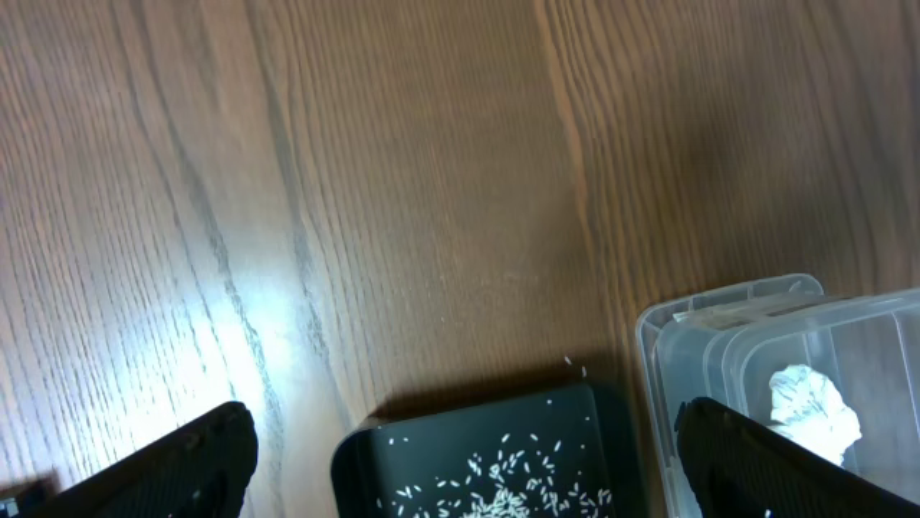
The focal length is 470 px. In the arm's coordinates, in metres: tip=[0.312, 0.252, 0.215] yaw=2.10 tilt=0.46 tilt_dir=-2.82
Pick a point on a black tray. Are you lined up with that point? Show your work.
Black tray: at (577, 430)
Where the gripper would land: (426, 307)
Offset right in the picture ≈ 0.107 m
Offset up in the picture ≈ -0.087 m
Picture right, in the arm's axes = (cos(yaw), sin(yaw)) = (cos(2.10), sin(2.10)) = (-0.505, 0.863)
Picture up, in the arm's axes = (-sin(yaw), cos(yaw)) = (-0.863, -0.505)
Move = offset right * picture right + offset up * picture up = 0.107 * (-0.505, 0.863) + (-0.087) * (-0.863, -0.505) = (0.021, 0.136) m
Target = tip + move = (0.312, 0.252) + (0.021, 0.136) = (0.333, 0.388) m
Distance to move = sqrt(0.021^2 + 0.136^2) = 0.138 m
Lined up (within 0.02 m)? 0.138 >= 0.02, so no
